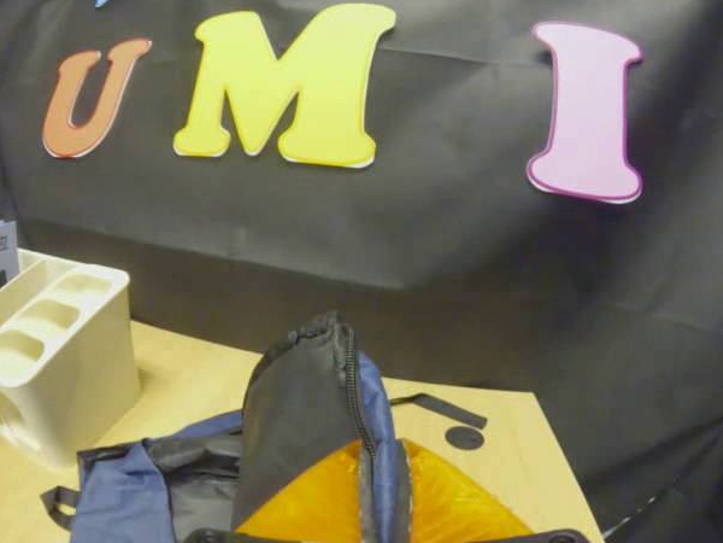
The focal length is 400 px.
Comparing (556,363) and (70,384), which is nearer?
(70,384)

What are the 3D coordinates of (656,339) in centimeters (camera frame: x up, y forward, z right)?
(-10.8, 47.5, 45.0)

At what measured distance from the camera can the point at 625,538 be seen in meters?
0.52

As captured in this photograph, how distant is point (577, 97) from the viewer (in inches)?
16.38

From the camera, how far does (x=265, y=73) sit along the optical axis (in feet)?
1.78

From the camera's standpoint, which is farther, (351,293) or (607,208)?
(351,293)

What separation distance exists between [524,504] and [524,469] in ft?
0.24

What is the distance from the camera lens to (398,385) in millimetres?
610

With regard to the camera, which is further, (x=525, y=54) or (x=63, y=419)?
(x=525, y=54)

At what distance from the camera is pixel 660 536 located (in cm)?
44.0

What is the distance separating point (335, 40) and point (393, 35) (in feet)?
0.29

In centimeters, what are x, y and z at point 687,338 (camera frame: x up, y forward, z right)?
(-10.5, 45.1, 50.3)

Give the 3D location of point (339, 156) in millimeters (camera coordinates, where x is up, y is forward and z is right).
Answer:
(186, 540, -32)

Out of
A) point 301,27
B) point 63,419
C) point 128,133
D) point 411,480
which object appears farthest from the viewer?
point 128,133

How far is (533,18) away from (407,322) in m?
0.56

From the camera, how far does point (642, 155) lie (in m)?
0.41

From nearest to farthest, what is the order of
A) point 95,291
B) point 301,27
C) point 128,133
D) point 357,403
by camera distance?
point 357,403 → point 95,291 → point 301,27 → point 128,133

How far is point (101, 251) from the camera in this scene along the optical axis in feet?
2.16

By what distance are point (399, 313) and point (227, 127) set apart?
1.409ft

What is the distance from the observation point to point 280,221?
0.57 m

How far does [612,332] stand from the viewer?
0.50m

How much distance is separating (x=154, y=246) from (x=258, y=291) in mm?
222

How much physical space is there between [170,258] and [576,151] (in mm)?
645
